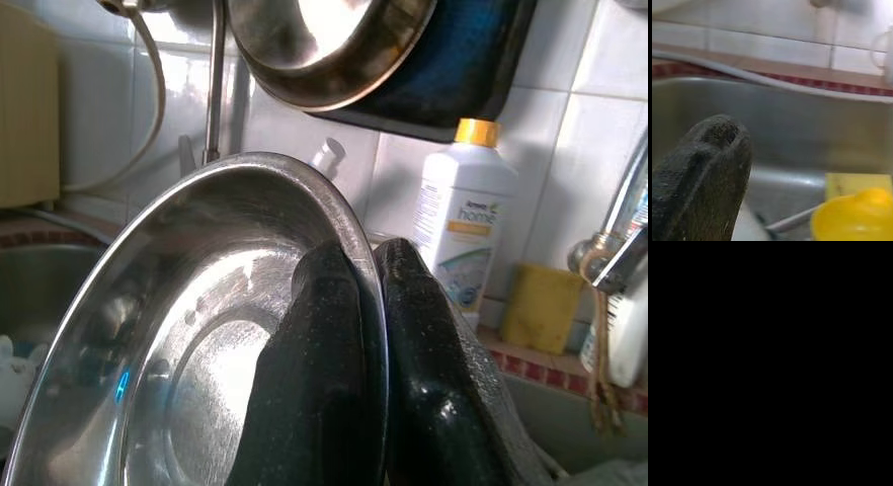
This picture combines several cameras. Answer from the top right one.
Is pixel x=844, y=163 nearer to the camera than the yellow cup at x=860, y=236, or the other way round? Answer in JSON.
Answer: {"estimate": "yellow cup at x=860, y=236"}
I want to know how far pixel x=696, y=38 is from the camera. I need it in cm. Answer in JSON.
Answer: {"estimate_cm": 58.7}
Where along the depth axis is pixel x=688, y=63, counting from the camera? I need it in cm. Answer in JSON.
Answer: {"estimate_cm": 52.9}
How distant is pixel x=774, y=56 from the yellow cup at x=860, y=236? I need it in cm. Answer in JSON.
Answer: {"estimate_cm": 29.7}
